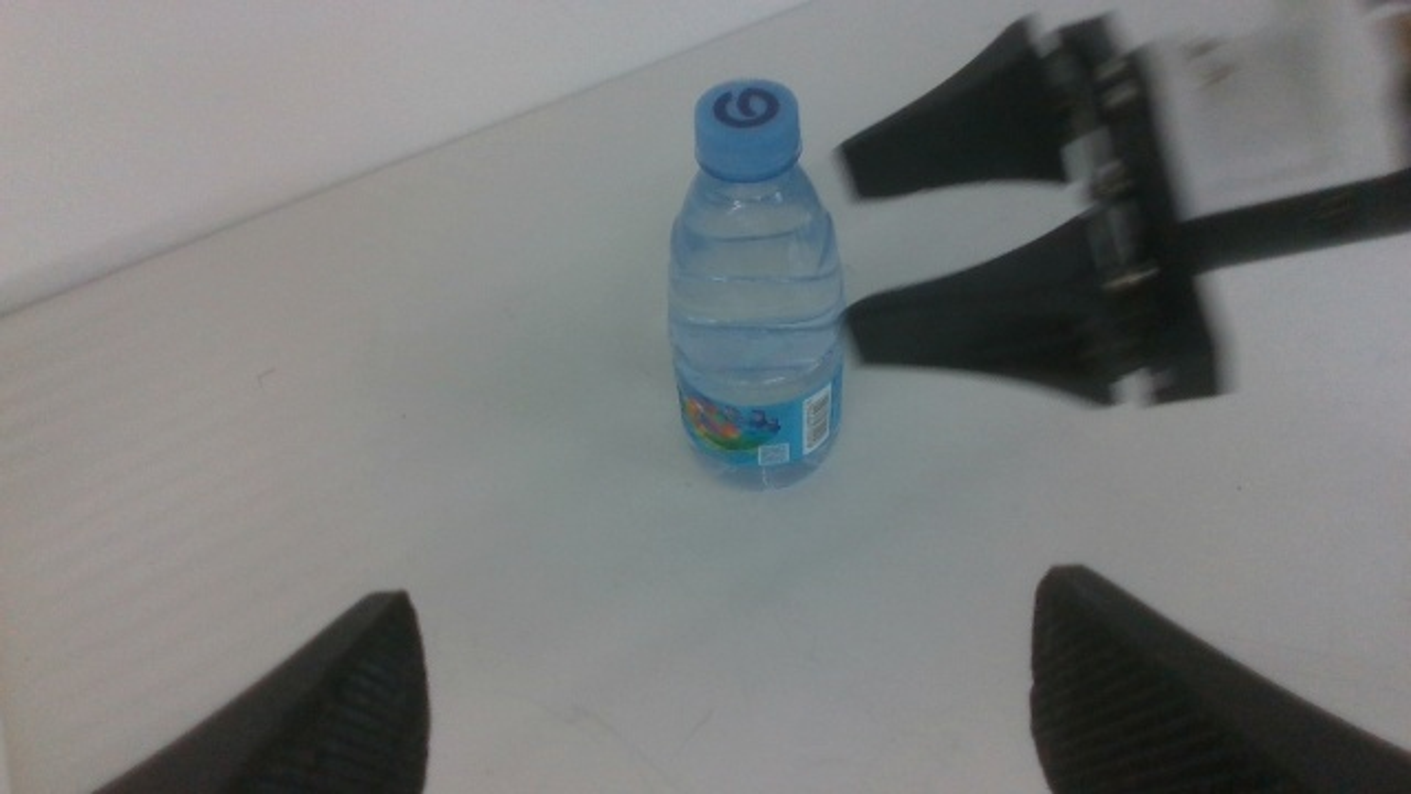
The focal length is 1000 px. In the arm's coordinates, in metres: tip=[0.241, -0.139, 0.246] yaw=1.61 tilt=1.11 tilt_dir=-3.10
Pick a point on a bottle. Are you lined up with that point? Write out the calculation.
Bottle: at (757, 272)
Spot straight below the gripper: below the image
Error right in the image ≈ 0.011 m
Error up in the image ≈ 0.182 m
Image right, in the arm's axes = (cos(yaw), sin(yaw)) = (cos(1.61), sin(1.61)) = (-0.039, 0.999)
Image up, in the arm's axes = (-sin(yaw), cos(yaw)) = (-0.999, -0.039)
Move = error right × image right + error up × image up = 0.011 × (-0.039, 0.999) + 0.182 × (-0.999, -0.039) = (-0.182, 0.004) m
Target = tip + move = (0.241, -0.139) + (-0.182, 0.004) = (0.059, -0.135) m
Distance to move = √((-0.182)² + 0.004²) = 0.182 m
Lined up (within 0.02 m)? 0.182 ≥ 0.02, so no
